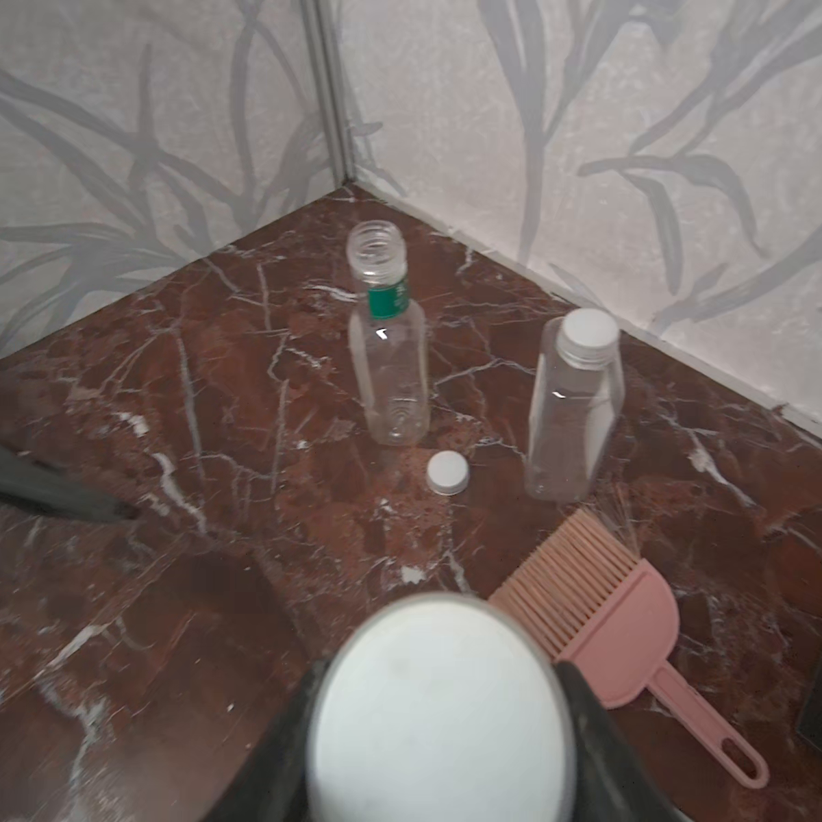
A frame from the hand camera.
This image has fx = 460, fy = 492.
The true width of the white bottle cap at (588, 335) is 0.041 meters.
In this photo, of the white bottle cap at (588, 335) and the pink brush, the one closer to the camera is the white bottle cap.
